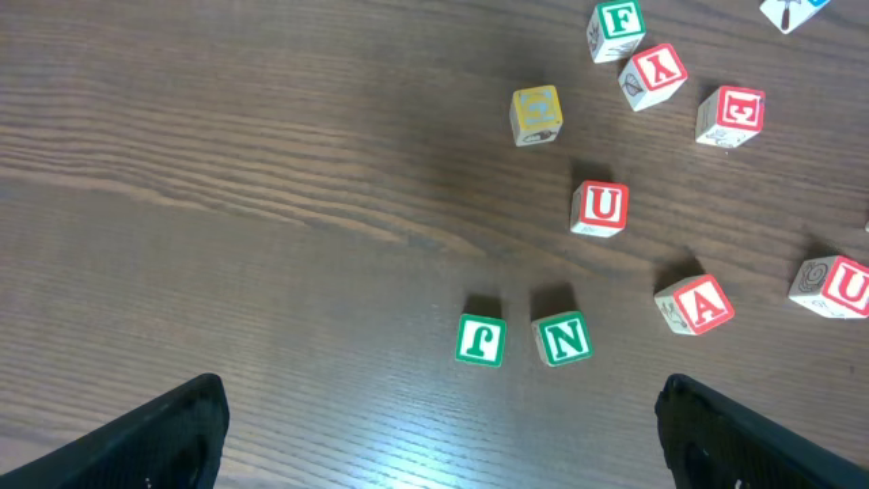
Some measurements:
For the yellow-faced cube at pixel <535, 107>, the width is 3.5cm.
For the green-edged cube at pixel <481, 341>, the width is 3.1cm.
The distance between the lens and the block at pixel <653, 76> is 30.9cm.
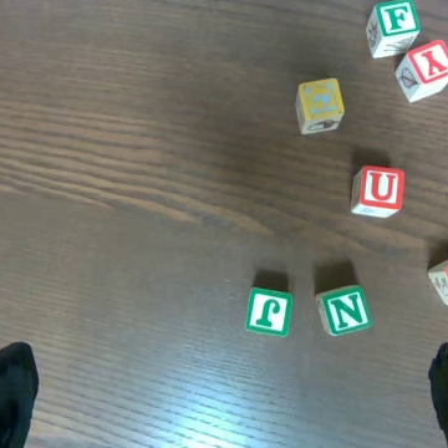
The distance between the lens and the green-edged cube at pixel <269, 303> is 28.8cm.
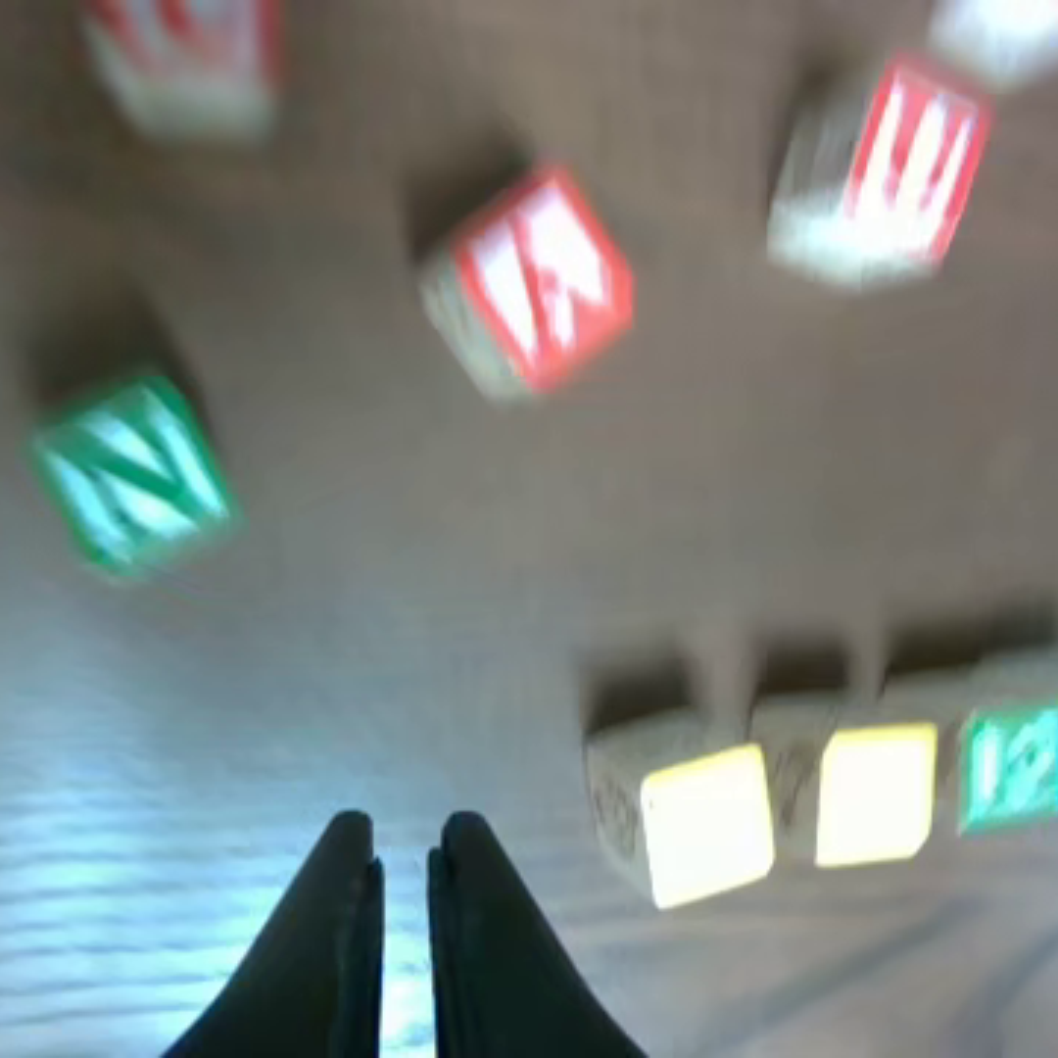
The distance between the lens and the yellow-faced cube at pixel <877, 759> is 22.5cm.
